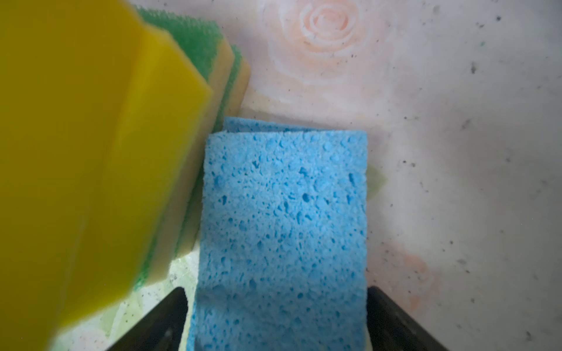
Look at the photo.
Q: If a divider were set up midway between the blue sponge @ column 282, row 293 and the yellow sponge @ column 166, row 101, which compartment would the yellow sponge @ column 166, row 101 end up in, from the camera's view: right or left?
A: left
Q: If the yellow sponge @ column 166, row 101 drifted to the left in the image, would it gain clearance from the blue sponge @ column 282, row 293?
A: yes
